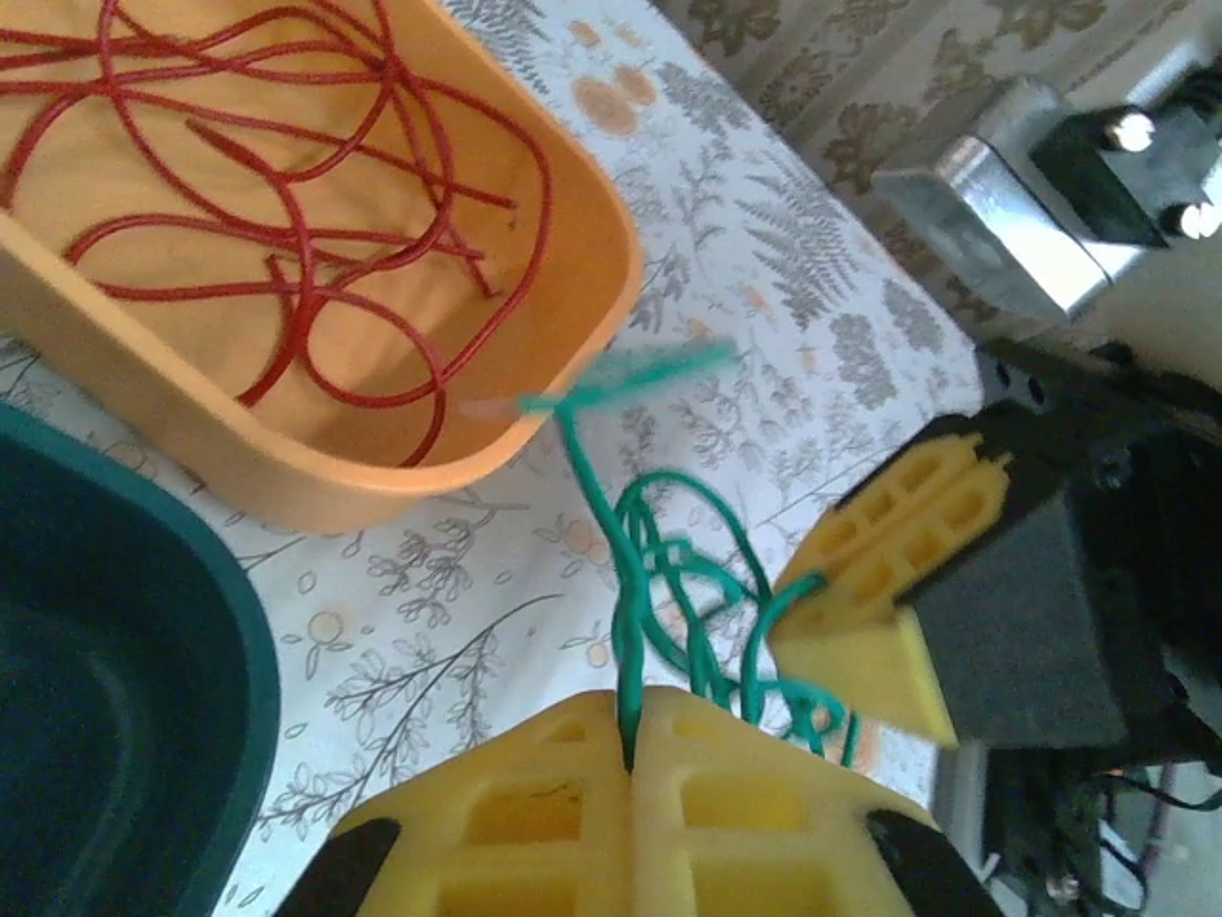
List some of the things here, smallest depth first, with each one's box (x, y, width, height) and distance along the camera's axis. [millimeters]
orange plastic container: [0, 0, 642, 531], 156 mm
dark green plastic container: [0, 405, 279, 512], 173 mm
red string: [0, 0, 552, 466], 187 mm

